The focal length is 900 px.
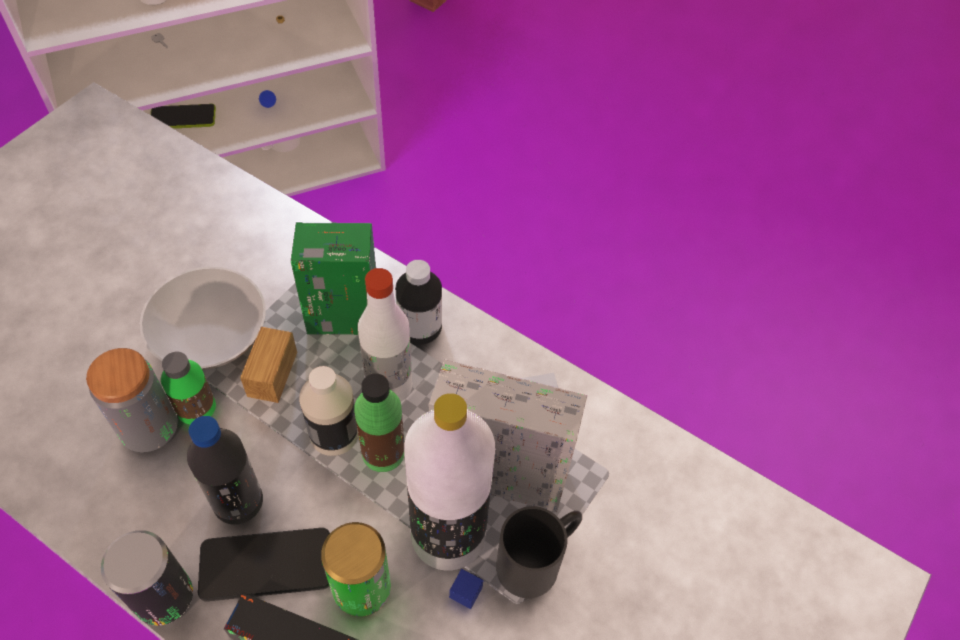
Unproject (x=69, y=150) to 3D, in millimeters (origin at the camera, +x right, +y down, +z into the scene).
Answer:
(-631, -261, 1391)

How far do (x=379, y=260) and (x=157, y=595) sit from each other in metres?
0.550

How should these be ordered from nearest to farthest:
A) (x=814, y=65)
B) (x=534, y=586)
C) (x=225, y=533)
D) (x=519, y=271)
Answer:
(x=534, y=586) → (x=225, y=533) → (x=519, y=271) → (x=814, y=65)

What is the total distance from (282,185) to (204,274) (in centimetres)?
103.8

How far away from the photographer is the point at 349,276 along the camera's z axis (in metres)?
1.109

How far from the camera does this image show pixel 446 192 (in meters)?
2.238

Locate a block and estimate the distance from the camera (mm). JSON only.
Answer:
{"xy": [269, 364], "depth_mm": 1129}

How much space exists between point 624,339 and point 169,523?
3.895 feet

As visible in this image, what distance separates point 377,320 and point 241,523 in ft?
0.967

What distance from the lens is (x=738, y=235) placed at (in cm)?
219.3

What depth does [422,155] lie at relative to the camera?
7.563 ft

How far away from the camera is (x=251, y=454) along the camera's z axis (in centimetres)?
111.8

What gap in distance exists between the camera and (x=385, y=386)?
0.984 meters

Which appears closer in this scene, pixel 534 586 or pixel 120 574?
pixel 120 574

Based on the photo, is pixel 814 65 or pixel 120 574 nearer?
pixel 120 574

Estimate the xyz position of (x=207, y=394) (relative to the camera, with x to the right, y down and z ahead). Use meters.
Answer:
(-0.336, 0.092, 1.115)

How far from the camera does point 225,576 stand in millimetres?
1024

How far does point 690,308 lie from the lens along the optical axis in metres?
2.067
